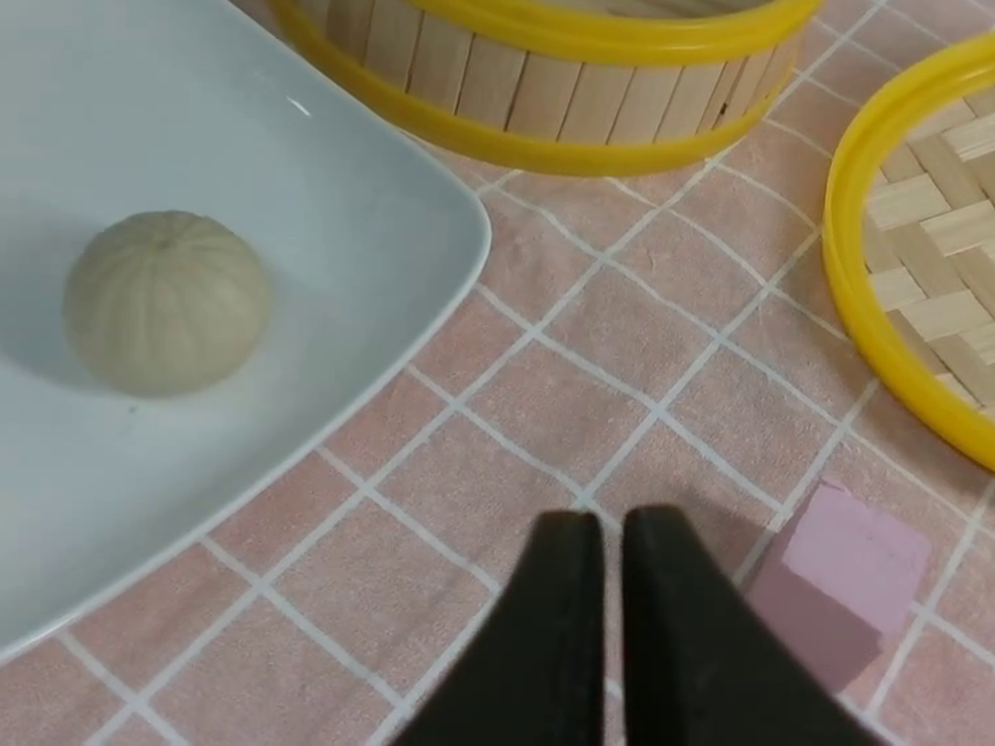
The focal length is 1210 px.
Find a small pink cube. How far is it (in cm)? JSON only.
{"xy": [833, 587], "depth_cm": 31.1}
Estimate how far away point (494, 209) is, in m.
0.42
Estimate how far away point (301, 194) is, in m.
0.40
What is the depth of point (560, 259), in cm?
41.0
